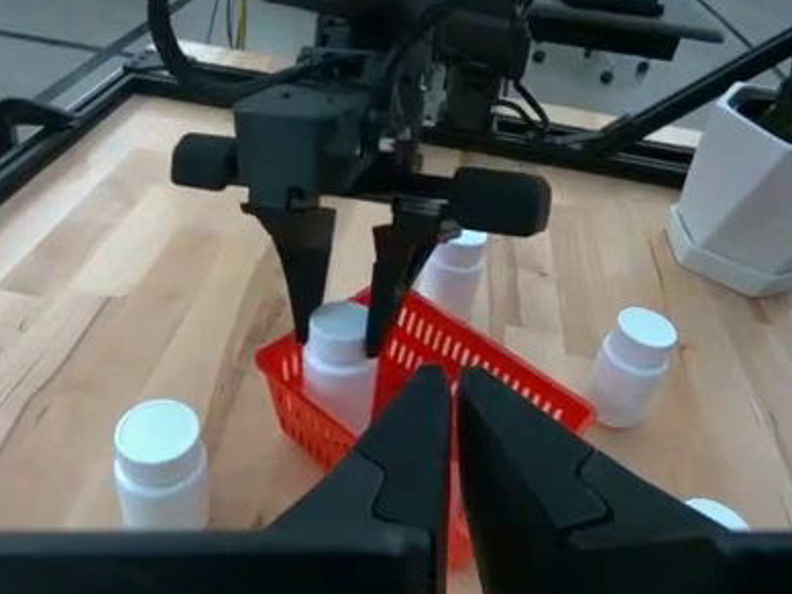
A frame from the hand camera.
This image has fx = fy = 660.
Q: Forward gap along the approach axis between gripper tips and the basket at pixel column 432, row 340? Tell me briefly.
A: Around 10.6 in to go.
Q: Fingertips to the bottle at pixel column 159, row 464: how far? Tell me briefly.
A: Close to 8.1 in.
